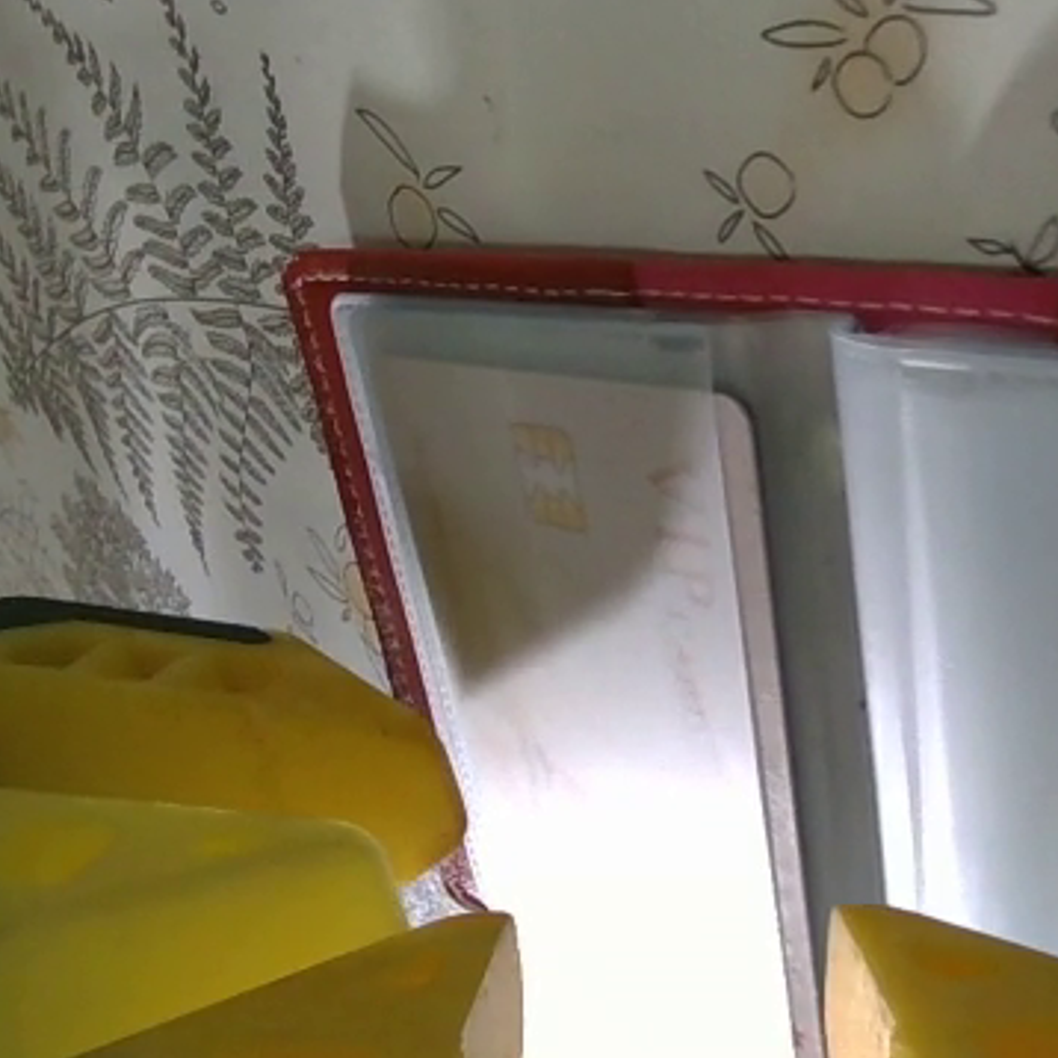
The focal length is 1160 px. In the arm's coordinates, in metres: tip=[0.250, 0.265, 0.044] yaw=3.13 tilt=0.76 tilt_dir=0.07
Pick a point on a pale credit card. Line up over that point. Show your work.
Pale credit card: at (595, 645)
Where the gripper would land: (865, 800)
Offset right in the image ≈ -0.034 m
Offset up in the image ≈ 0.004 m
Image right, in the arm's axes = (cos(yaw), sin(yaw)) = (cos(3.13), sin(3.13)) = (-1.000, 0.012)
Image up, in the arm's axes = (-sin(yaw), cos(yaw)) = (-0.012, -1.000)
Move = offset right × image right + offset up × image up = -0.034 × (-1.000, 0.012) + 0.004 × (-0.012, -1.000) = (0.034, -0.004) m
Target = tip + move = (0.250, 0.265) + (0.034, -0.004) = (0.284, 0.261) m
Distance to move = √(0.034² + (-0.004)²) = 0.034 m
Lined up to begin with (within 0.02 m)? 0.034 ≥ 0.02, so no
